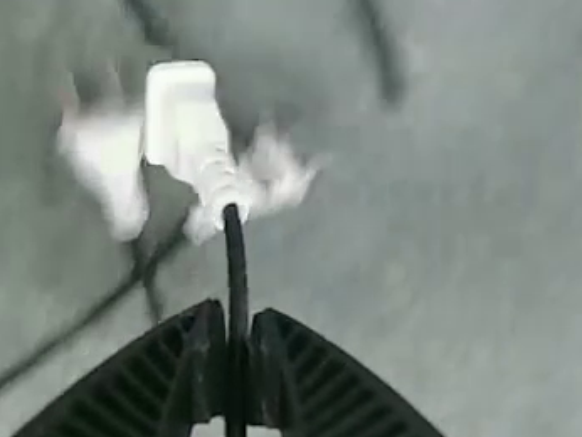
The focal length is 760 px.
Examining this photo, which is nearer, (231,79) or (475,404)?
(231,79)

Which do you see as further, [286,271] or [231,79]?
[286,271]

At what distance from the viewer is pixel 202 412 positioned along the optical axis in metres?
0.117

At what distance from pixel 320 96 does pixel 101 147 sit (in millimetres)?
72

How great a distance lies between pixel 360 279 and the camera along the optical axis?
0.940 feet

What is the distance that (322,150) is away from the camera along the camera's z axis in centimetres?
25.7

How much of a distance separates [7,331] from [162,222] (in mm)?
65

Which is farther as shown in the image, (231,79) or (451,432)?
(451,432)

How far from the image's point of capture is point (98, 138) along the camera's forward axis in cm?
22.5

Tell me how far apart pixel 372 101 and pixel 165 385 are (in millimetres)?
165

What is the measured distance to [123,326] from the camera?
27.0 cm

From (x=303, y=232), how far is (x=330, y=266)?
0.019 meters

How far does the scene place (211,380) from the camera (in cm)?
11.9

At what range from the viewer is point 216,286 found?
0.271 meters

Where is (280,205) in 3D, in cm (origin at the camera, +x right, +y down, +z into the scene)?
(-0.4, -0.4, 26.3)

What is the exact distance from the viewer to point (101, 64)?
22.6cm

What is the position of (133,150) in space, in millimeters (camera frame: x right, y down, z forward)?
(-47, -21, 229)
